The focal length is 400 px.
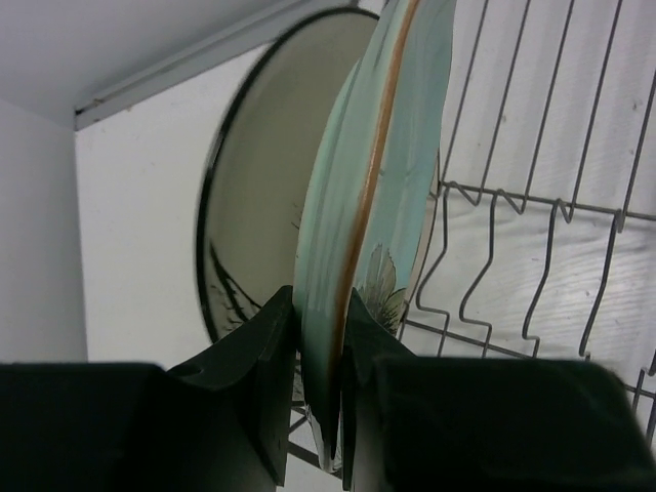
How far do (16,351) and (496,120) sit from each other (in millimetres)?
572

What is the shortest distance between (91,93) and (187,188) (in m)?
0.246

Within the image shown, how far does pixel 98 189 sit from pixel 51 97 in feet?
0.613

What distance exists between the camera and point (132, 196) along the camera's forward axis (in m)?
0.440

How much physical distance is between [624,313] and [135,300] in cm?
43.4

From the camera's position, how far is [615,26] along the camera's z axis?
11.33 inches

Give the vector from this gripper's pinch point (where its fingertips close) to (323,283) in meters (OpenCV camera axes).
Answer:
(0.004, -0.007, -0.038)

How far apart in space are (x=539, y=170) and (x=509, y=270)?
77mm

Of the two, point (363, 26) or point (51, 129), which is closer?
point (363, 26)

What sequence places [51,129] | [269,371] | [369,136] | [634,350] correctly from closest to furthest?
1. [269,371]
2. [369,136]
3. [634,350]
4. [51,129]

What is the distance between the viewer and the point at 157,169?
432 millimetres

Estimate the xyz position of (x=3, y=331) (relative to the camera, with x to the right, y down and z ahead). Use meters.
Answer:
(-0.382, 0.094, 0.462)

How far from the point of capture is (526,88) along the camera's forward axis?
12.02 inches

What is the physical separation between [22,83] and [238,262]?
0.538m

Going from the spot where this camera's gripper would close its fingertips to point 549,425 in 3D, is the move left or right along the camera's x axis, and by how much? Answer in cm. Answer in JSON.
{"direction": "right", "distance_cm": 2.3}

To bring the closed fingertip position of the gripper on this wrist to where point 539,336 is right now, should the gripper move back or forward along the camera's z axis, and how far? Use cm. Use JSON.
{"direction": "forward", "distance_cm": 13.0}

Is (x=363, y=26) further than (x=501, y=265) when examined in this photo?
No

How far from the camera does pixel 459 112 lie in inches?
12.60

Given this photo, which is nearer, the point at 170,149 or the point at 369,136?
the point at 369,136

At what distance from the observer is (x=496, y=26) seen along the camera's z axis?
320mm

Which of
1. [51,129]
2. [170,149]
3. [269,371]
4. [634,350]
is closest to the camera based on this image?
[269,371]

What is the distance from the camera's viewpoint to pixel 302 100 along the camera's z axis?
166 mm

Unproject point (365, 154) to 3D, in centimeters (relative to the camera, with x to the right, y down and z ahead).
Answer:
(0.9, -2.6, 10.7)

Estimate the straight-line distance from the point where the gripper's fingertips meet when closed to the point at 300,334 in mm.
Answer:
32

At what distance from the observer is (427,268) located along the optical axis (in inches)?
12.38

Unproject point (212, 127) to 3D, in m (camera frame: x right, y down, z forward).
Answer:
(-0.122, -0.128, 0.412)

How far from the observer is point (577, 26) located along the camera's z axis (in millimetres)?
298
